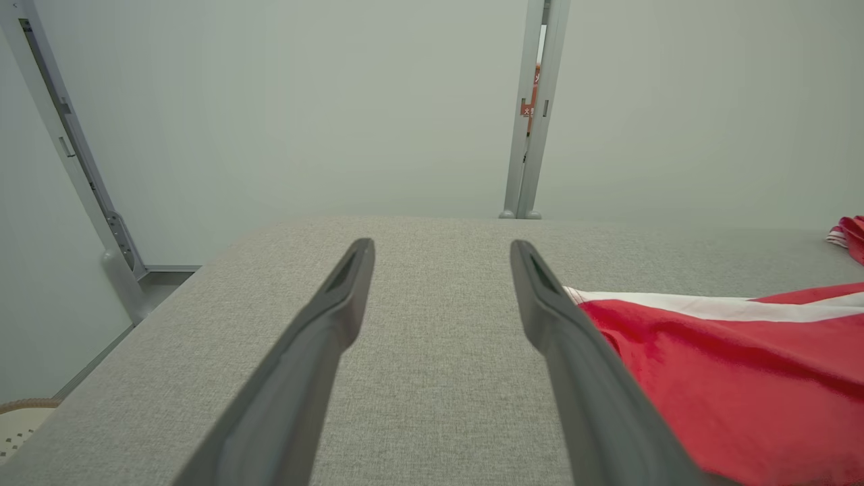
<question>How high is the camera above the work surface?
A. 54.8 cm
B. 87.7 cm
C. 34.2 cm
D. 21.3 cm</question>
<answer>D</answer>
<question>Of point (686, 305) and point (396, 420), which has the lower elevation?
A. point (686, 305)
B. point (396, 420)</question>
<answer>B</answer>
